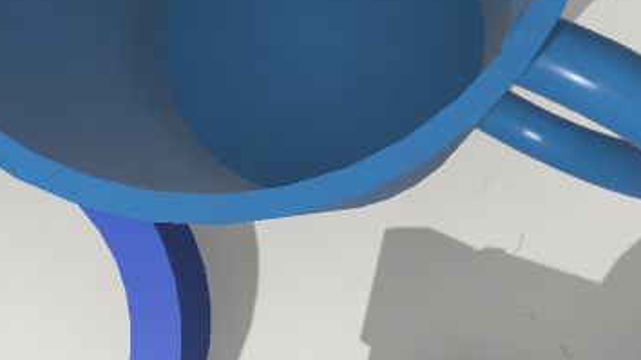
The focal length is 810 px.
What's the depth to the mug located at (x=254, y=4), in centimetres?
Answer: roughly 18.8 centimetres
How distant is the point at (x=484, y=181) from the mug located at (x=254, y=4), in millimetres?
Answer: roughly 67 millimetres
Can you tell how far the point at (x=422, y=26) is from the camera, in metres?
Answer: roughly 0.184 metres
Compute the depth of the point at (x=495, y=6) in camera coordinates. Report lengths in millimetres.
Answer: roughly 159 millimetres
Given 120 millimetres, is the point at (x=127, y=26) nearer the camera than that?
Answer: no
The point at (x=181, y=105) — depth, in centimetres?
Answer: roughly 19.0 centimetres
